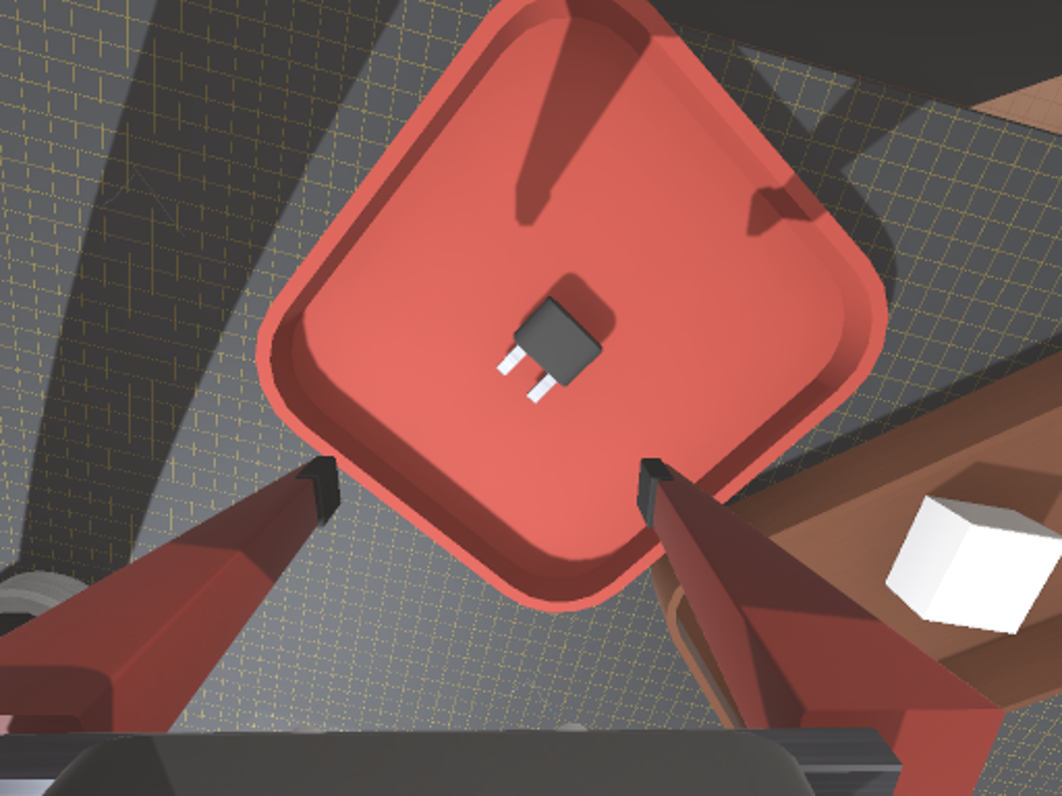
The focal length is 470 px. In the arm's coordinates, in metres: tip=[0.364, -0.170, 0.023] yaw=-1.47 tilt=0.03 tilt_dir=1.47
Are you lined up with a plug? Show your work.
Plug: pixel (552, 347)
Going straight down, the gripper lands at: (509, 389)
Offset right in the picture: about 0.023 m
Offset up in the picture: about 0.028 m
Picture right, in the arm's axes = (cos(yaw), sin(yaw)) = (cos(-1.47), sin(-1.47)) = (0.101, -0.995)
Picture up, in the arm's axes = (-sin(yaw), cos(yaw)) = (0.995, 0.101)
Move = offset right * picture right + offset up * picture up = 0.023 * (0.101, -0.995) + 0.028 * (0.995, 0.101) = (0.030, -0.020) m
Target = tip + move = (0.364, -0.170) + (0.030, -0.020) = (0.394, -0.190) m
Length of the move = sqrt(0.030^2 + (-0.020)^2) = 0.036 m
Lined up (within 0.02 m)? 0.036 >= 0.02, so no
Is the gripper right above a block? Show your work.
Block: pixel (973, 564)
Going straight down, the gripper lands at: (509, 389)
Offset right in the picture: about 0.253 m
Offset up in the picture: about -0.085 m
Picture right, in the arm's axes = (cos(yaw), sin(yaw)) = (cos(-1.47), sin(-1.47)) = (0.101, -0.995)
Picture up, in the arm's axes = (-sin(yaw), cos(yaw)) = (0.995, 0.101)
Move = offset right * picture right + offset up * picture up = 0.253 * (0.101, -0.995) + (-0.085) * (0.995, 0.101) = (-0.059, -0.260) m
Target = tip + move = (0.364, -0.170) + (-0.059, -0.260) = (0.305, -0.430) m
Length of the move = sqrt((-0.059)^2 + (-0.260)^2) = 0.267 m
Lined up (within 0.02 m)? 0.267 >= 0.02, so no
